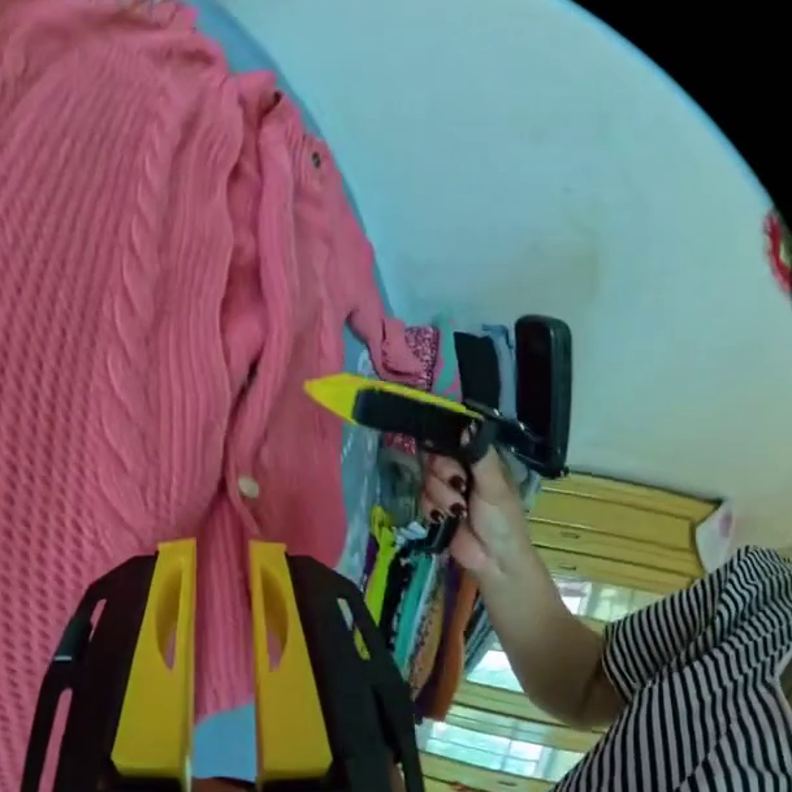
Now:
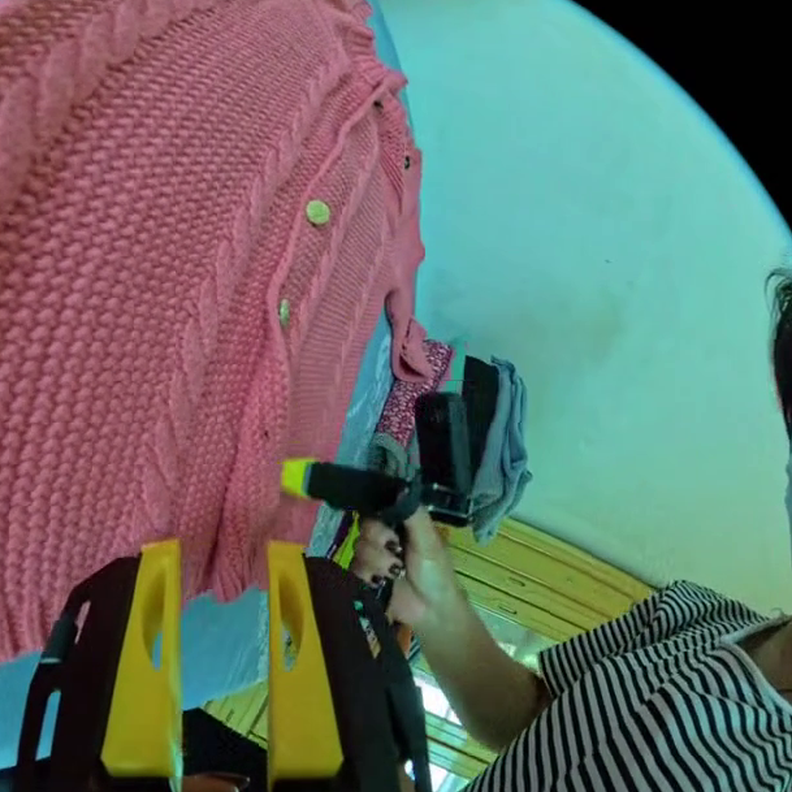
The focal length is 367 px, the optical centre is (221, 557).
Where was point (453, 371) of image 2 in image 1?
[444, 354]
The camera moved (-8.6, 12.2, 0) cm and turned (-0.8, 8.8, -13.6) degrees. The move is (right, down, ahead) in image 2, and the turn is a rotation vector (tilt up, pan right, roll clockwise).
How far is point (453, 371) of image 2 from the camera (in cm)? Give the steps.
Same point in image 1: (444, 354)
Lens distortion: too large to triangulate
Depth by eye ≈ 77.0 cm
